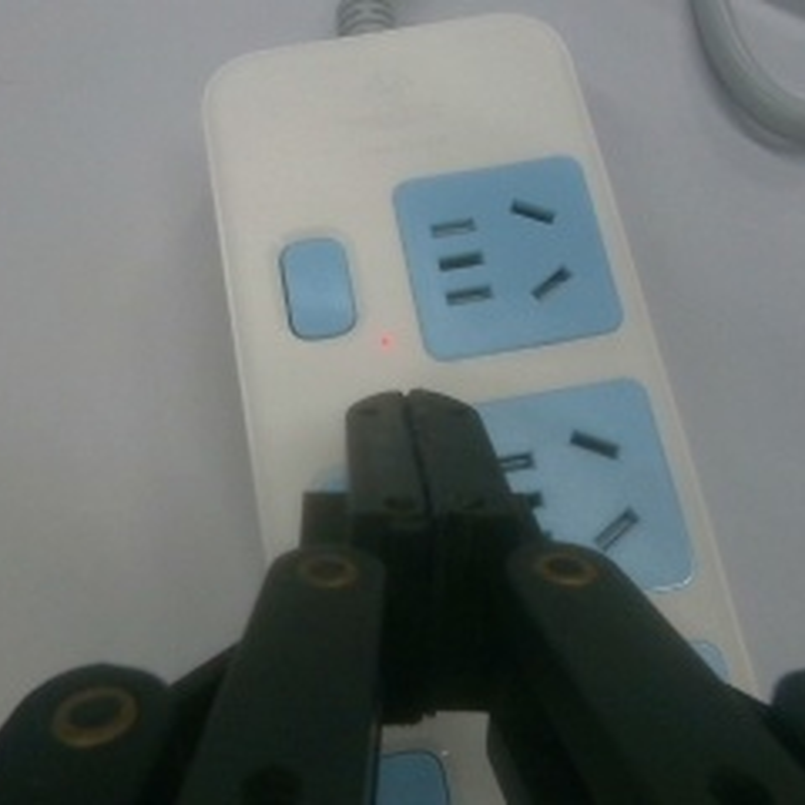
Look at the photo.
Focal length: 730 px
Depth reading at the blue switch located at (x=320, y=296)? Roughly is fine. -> 5 inches.
